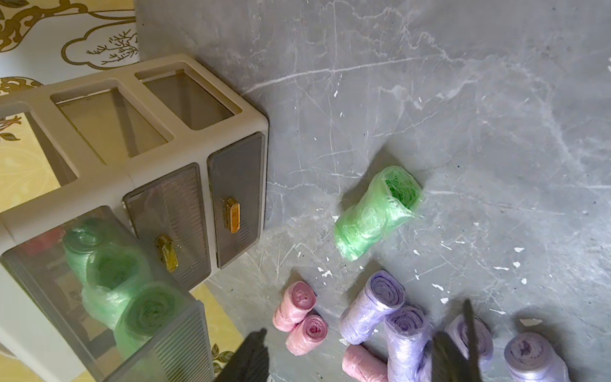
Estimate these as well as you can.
Prompt: pixel (235,56) vs pixel (173,371), which is further away
Response: pixel (235,56)

Prompt: pixel (592,200) vs pixel (417,183), which is further away
Response: pixel (417,183)

Prompt: Distance of pixel (296,196) from the lens? In centimetres, please. Leave out the unit.
Response: 39.4

